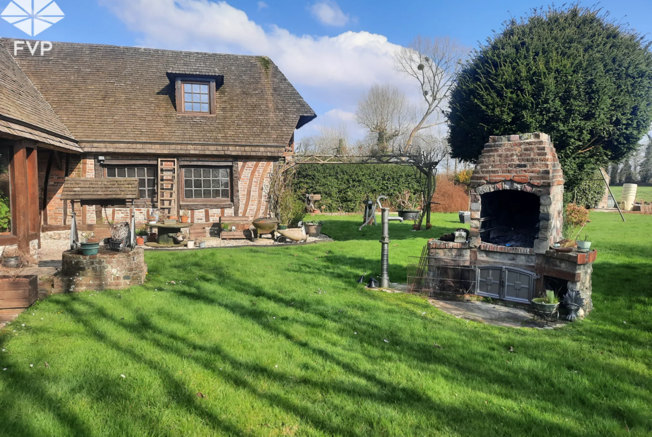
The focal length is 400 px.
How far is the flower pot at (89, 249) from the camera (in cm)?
684.0
